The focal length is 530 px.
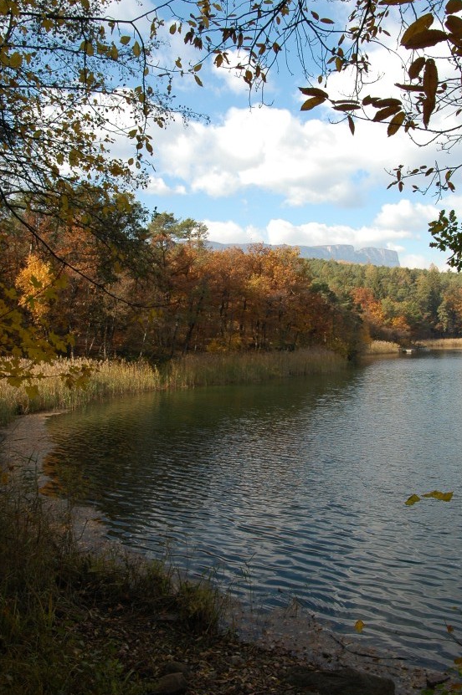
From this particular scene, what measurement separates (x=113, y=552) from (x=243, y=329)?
35.5 m

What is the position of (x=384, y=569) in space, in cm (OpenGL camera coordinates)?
(193, -279, -680)

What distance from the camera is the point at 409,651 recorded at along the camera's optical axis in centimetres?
493

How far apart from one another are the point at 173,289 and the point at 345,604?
2421cm

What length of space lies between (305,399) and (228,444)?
30.0ft

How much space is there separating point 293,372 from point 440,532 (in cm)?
2576

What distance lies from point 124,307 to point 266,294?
1843 cm

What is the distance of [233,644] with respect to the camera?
466 cm

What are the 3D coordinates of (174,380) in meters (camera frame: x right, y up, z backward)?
(-2.65, -1.51, -25.02)

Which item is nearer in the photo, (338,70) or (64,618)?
(338,70)

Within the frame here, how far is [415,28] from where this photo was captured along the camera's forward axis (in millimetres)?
1302

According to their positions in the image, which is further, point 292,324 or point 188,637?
point 292,324

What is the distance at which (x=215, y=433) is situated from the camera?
50.1 feet

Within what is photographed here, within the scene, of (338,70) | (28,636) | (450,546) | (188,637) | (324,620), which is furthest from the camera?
(450,546)

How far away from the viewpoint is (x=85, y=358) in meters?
23.0

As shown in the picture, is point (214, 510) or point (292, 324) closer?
point (214, 510)

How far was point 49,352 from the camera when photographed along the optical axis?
3065mm

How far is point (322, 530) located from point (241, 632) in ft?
11.1

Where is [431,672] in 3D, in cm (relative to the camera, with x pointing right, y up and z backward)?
(166, -270, -452)

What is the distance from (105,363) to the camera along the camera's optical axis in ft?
78.2

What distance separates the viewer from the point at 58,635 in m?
3.82

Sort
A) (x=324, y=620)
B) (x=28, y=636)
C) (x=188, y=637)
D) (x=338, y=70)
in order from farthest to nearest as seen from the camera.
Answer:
(x=324, y=620), (x=188, y=637), (x=28, y=636), (x=338, y=70)

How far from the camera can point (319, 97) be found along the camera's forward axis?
1627 mm
